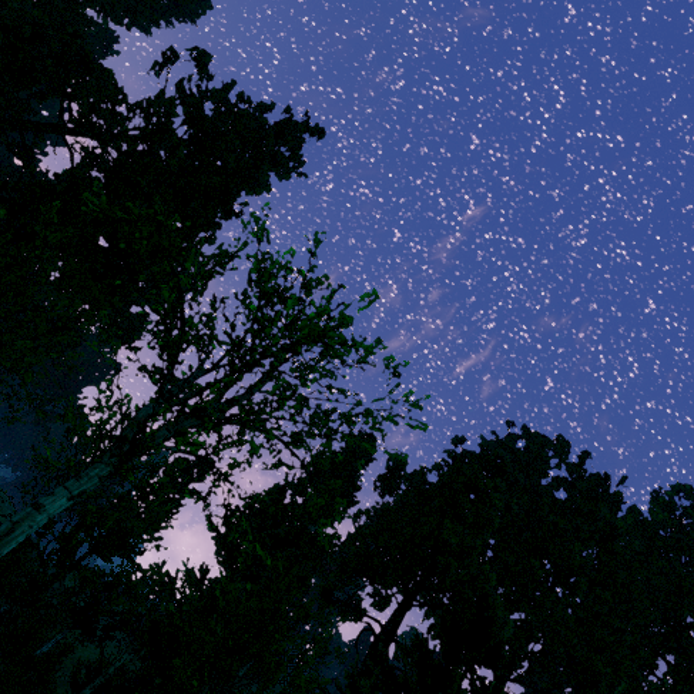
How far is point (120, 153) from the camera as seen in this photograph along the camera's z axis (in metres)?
32.8

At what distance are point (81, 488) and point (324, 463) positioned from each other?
11795mm

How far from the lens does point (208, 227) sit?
34665 millimetres

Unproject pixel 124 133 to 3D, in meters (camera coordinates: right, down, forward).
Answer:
(-13.90, -13.30, 29.93)

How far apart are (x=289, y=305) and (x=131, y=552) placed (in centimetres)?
4046

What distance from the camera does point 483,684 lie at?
38.1 m

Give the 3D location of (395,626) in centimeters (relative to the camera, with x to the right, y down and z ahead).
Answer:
(215, 1240, 1939)

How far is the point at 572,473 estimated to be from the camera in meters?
47.4

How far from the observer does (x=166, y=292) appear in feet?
58.7

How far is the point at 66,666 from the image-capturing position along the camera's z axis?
5707 cm

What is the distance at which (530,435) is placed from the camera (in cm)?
5871

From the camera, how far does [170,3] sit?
7865cm

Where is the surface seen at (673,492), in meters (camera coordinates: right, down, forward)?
(41.17, 18.38, 55.30)

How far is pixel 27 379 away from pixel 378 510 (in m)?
17.2

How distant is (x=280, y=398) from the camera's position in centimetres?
1756
